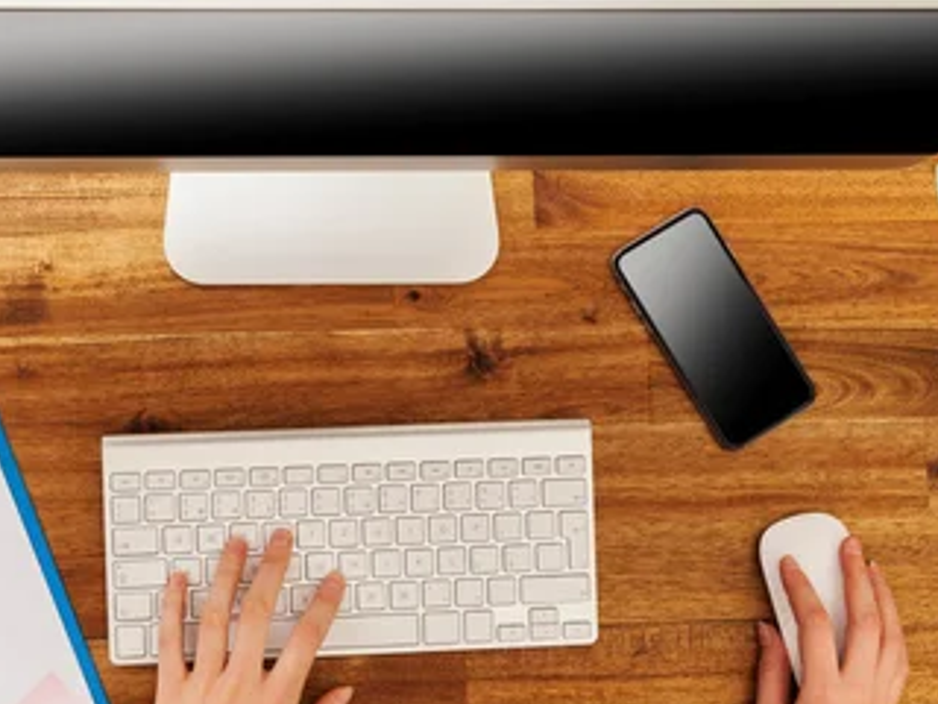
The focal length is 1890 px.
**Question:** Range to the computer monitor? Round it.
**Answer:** About 82cm.

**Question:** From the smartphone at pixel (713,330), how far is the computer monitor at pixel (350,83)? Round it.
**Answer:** About 35cm.

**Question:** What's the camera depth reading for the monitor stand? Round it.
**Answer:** About 103cm.

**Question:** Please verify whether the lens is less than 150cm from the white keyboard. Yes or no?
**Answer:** Yes.

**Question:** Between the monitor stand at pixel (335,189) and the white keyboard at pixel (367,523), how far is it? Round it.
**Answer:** About 19cm.

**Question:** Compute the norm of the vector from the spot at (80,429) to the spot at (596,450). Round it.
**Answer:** About 30cm.

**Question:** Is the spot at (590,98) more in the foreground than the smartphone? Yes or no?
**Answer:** Yes.

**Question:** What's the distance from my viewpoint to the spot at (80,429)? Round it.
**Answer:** About 107cm.

